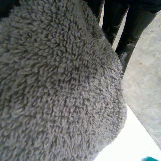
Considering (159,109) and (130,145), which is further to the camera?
(159,109)

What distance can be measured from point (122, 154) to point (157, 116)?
13.47 inches

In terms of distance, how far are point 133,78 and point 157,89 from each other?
95 mm

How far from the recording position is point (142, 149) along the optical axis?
0.358m

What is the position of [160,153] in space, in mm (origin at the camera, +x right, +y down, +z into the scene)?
(277, 256, 477)

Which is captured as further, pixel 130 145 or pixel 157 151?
pixel 157 151

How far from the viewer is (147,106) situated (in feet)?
1.746

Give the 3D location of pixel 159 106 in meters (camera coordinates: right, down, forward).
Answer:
(0.297, 0.100, 0.517)

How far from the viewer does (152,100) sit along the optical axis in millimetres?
525

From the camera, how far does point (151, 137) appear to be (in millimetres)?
534

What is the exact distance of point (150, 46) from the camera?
517 millimetres

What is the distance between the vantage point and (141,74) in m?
0.535

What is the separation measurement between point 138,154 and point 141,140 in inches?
3.99

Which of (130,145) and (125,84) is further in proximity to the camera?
(125,84)

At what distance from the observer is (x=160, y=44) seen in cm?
50.4

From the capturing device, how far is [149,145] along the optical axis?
43.8 cm

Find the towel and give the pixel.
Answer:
[40, 87]

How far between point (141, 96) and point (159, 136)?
162 mm
